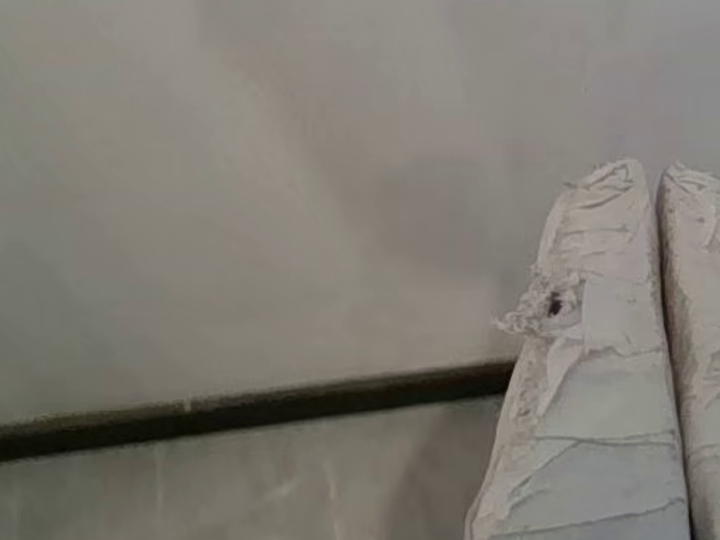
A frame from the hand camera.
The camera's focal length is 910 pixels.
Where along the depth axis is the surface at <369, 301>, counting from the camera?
79.5 cm
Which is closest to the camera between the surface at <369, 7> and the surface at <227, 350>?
the surface at <369, 7>
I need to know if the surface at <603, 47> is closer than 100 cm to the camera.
yep
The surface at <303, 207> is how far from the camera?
70.9 cm
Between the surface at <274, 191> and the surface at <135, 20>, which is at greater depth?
the surface at <274, 191>
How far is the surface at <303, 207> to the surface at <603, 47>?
25.7 cm
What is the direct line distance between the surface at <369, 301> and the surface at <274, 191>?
14.5 cm
